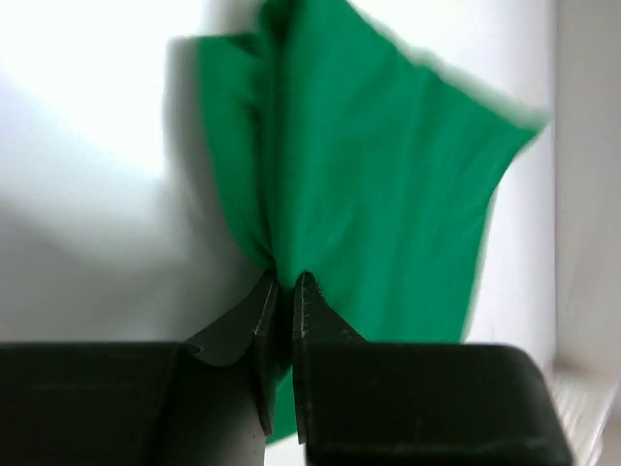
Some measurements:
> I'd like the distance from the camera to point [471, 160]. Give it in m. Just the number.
0.248
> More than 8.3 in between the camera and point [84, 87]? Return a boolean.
false
